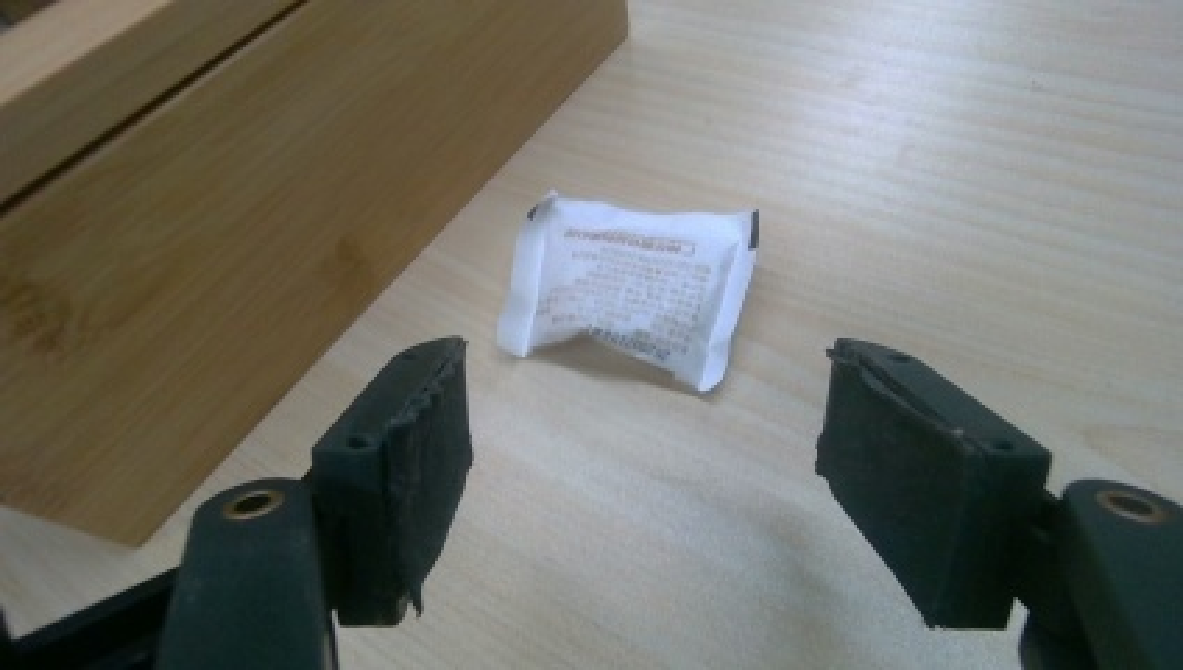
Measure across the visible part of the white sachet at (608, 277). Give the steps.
Physical size ≈ 6.0 cm
Edge pixels: (516, 259), (743, 304)
Size in the image = sqrt((743 - 516)^2 + (304 - 259)^2) = 231 px
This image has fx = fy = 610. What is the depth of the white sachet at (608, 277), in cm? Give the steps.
Depth = focal length * physical size / size in the image = 610 * 6.0 / 231 = 15.8 cm
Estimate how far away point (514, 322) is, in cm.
15.7
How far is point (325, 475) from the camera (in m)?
0.066
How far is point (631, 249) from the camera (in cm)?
15.8
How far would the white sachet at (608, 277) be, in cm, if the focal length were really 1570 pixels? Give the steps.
Depth = focal length * physical size / size in the image = 1570 * 6.0 / 231 = 40.8 cm
